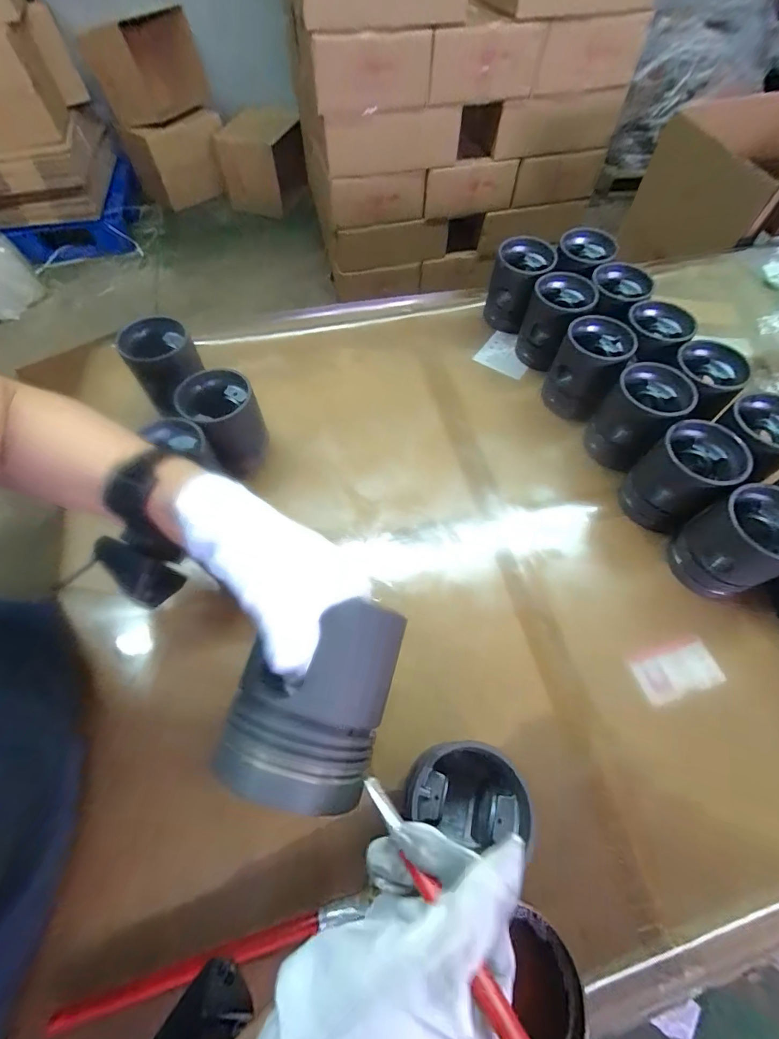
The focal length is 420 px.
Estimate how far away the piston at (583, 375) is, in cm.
61.1
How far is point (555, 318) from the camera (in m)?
0.620
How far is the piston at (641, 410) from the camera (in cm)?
56.5
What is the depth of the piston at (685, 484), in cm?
51.8
